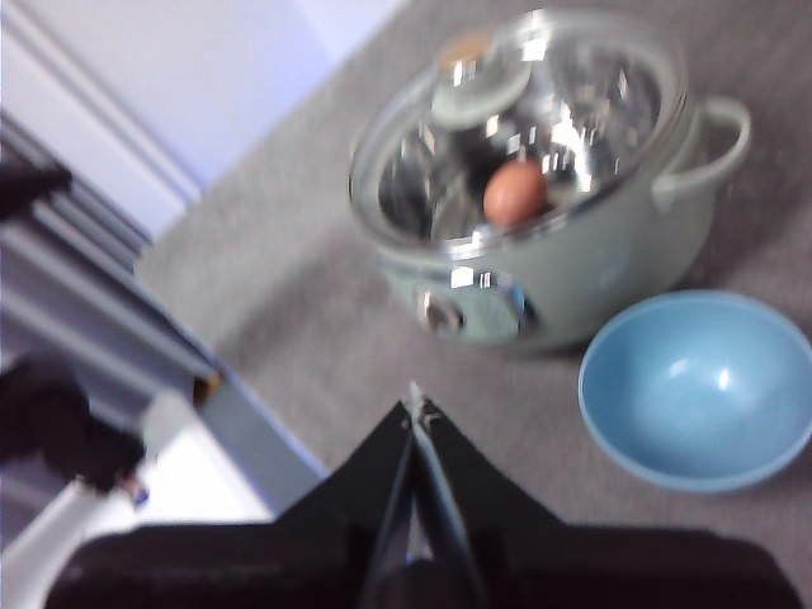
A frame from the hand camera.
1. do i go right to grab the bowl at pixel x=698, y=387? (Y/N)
Y
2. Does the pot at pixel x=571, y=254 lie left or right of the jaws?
Right
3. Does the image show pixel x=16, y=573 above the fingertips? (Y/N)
N
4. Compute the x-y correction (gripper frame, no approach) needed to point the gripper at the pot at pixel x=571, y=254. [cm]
9.0 cm right, then 2.1 cm down
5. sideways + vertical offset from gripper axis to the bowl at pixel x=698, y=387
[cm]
17.5 cm right, then 10.5 cm down
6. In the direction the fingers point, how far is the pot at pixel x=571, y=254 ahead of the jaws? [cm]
Roughly 20.3 cm
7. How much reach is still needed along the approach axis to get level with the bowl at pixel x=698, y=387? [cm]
Roughly 19.6 cm
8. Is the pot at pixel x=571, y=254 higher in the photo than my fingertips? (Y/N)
Y
